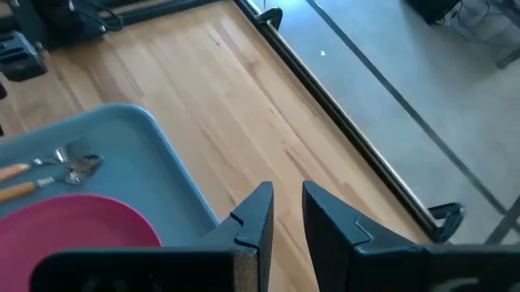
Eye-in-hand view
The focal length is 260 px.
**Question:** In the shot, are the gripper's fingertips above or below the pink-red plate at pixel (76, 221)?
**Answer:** The gripper's fingertips appear above the pink-red plate at pixel (76, 221) in the shot.

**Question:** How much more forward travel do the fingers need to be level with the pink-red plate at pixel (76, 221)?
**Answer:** Looks like 21.4 cm.

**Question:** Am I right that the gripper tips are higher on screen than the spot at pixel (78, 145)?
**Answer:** No.

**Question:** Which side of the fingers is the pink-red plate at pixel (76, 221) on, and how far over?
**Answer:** For the pink-red plate at pixel (76, 221): 28.0 cm to the left.

